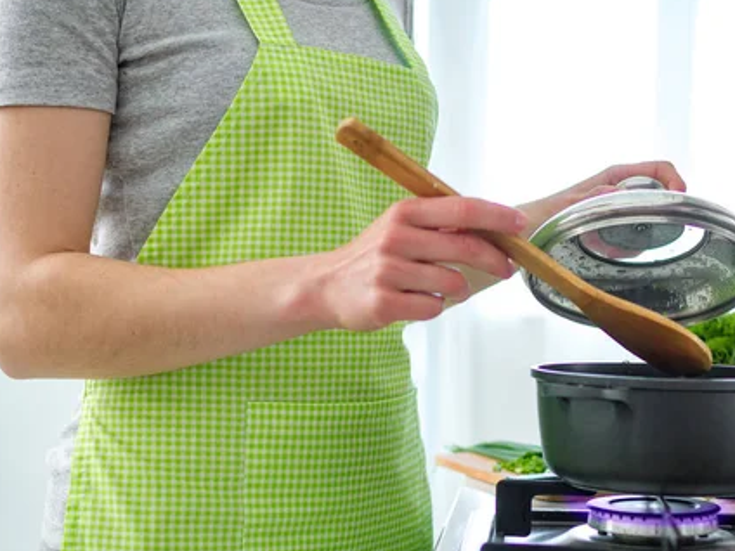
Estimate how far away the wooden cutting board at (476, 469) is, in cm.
129.1
